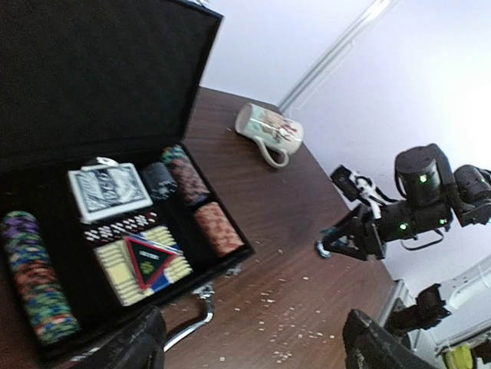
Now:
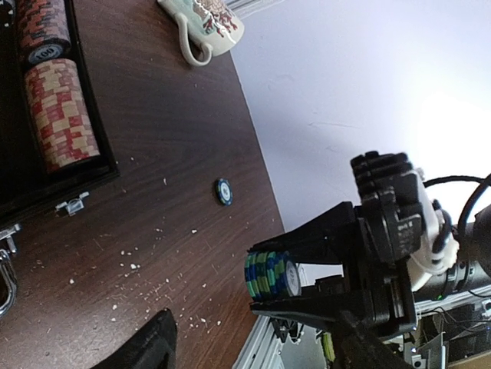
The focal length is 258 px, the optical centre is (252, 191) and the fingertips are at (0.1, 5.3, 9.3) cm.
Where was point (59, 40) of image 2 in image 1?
[204, 193]
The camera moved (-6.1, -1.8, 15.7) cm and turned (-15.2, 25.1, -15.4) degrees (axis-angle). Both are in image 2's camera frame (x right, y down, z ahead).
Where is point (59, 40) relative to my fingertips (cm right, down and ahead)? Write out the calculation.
In image 1: (204, 193)
Lens distortion: too large to triangulate
Estimated depth ≈ 11.7 cm
Right of the camera ≈ -12.7 cm
Down from the camera ≈ -10.0 cm
From the fingertips = (right, down, depth) - fingertips = (-12.7, -10.0, 11.7) - (0.1, 5.3, 9.3) = (-12.8, -15.3, 2.4) cm
Would the fingertips close on that exact spot? no
